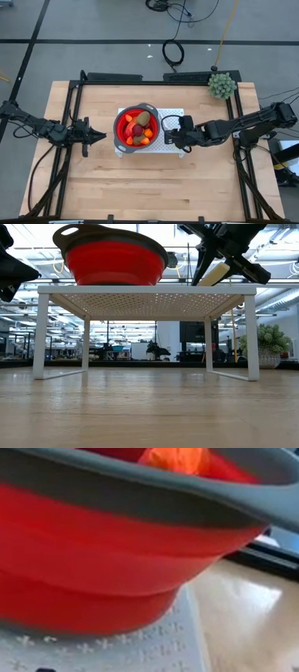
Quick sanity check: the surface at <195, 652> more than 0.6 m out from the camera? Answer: no
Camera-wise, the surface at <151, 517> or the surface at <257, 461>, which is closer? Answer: the surface at <151, 517>
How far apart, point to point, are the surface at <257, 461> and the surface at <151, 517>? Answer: around 0.126 m
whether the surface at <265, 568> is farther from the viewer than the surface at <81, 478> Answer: yes
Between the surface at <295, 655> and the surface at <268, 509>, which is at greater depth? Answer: the surface at <295, 655>
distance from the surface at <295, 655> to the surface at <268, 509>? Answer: around 0.480 m
